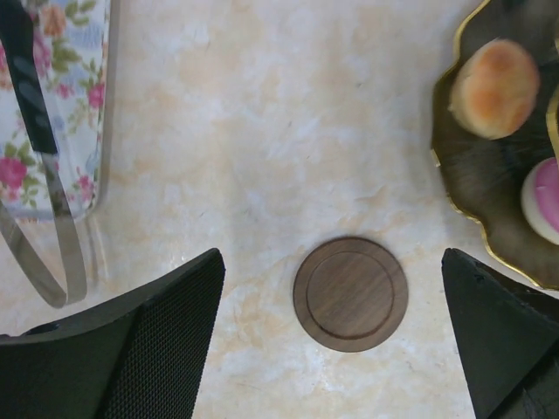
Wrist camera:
(1) Which vertical direction in the frame gets the pink cake over to the brown coaster near <350, 292>?
Solution: down
(2) For the brown coaster near <350, 292> to end up at the pink cake, does it shift right or left?
Solution: right
(3) Does a forward move of 140 mm take the gripper's fingertips past the pink cake? Reply YES or NO.
Solution: YES.
(4) Does a forward move of 32 mm leave the gripper's fingertips short of the brown coaster near <350, 292>? Reply YES or NO.
Solution: YES.
